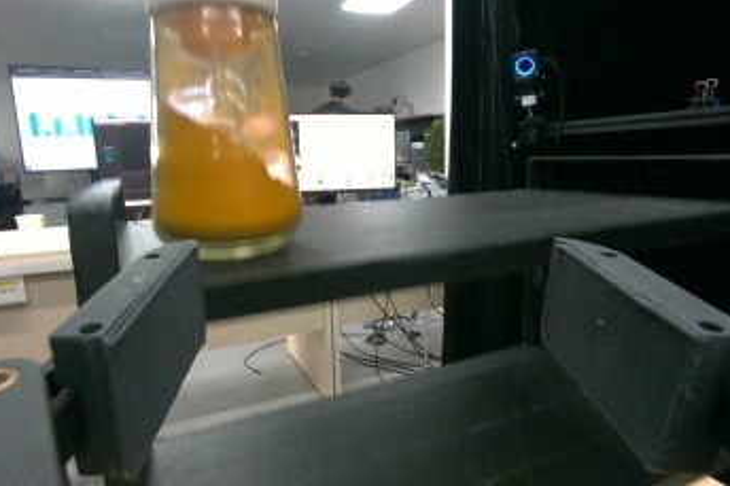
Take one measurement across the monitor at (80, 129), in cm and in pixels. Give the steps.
Physical size: about 78.6 cm
Edge pixels: (80, 68), (80, 168)
Apparent size = 168 - 68 = 100 px
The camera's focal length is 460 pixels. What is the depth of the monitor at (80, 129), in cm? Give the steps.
Depth = focal length * physical size / apparent size = 460 * 78.6 / 100 = 361.6 cm
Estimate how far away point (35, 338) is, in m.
1.285
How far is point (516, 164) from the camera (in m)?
1.220
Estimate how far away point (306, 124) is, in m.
1.872
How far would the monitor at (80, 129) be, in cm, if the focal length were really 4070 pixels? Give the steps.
Depth = focal length * physical size / apparent size = 4070 * 78.6 / 100 = 3199.0 cm
